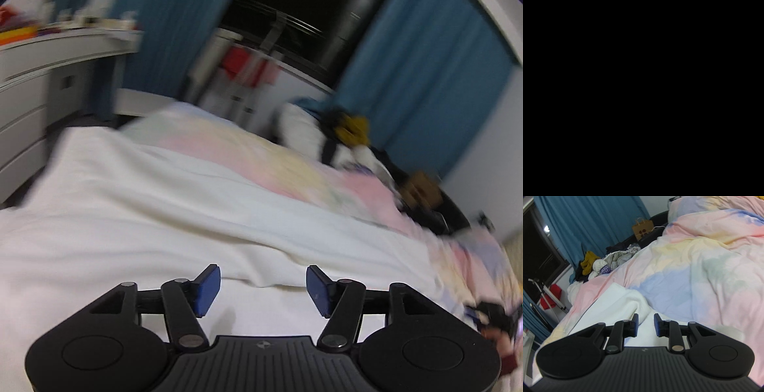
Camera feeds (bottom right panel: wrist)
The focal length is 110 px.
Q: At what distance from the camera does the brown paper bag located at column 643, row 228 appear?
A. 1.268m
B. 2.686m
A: A
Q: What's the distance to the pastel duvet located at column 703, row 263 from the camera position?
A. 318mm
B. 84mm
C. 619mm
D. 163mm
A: A
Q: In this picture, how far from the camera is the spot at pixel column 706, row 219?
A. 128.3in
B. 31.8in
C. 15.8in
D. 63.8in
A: C
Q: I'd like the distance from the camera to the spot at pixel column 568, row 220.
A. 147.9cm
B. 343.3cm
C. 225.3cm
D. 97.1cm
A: D
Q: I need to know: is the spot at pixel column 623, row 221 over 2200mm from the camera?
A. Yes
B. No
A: B
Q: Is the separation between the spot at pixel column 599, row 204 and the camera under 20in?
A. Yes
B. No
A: B
